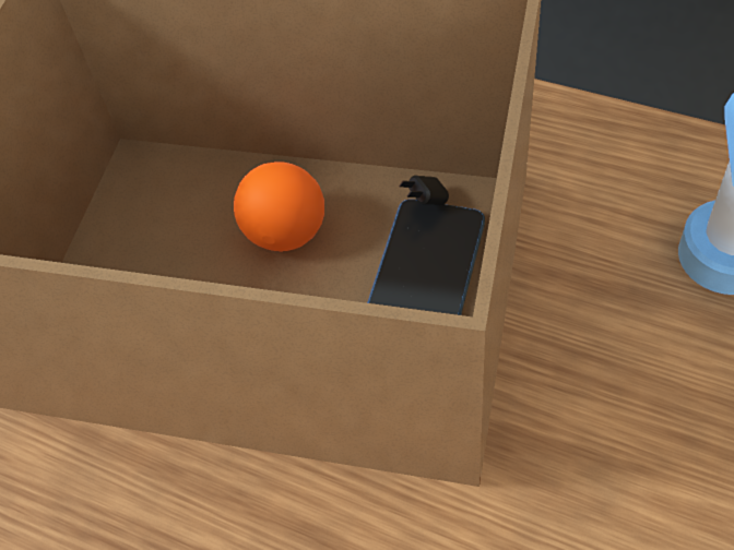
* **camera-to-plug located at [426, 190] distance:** 80.2 cm
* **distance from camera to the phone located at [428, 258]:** 79.5 cm
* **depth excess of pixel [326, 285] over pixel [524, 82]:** 18.6 cm
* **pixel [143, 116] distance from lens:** 88.1 cm
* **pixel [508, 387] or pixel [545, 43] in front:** Pixel [508, 387]
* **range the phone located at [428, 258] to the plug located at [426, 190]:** 5.8 cm
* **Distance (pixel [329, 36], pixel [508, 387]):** 31.2 cm
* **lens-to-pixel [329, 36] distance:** 75.1 cm
